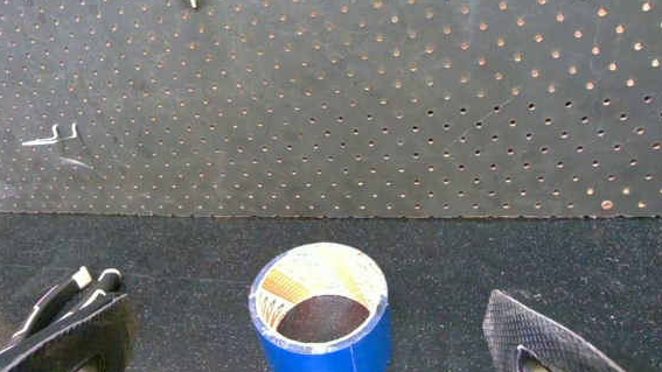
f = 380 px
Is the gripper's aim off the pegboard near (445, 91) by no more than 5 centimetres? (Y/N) N
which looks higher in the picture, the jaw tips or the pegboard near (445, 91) the pegboard near (445, 91)
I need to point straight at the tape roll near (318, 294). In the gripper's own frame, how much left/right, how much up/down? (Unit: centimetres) right: 0.4 centimetres; down: 15.0 centimetres
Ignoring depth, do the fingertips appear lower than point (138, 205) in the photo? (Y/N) Y
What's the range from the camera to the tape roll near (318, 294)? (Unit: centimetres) 30.4 centimetres
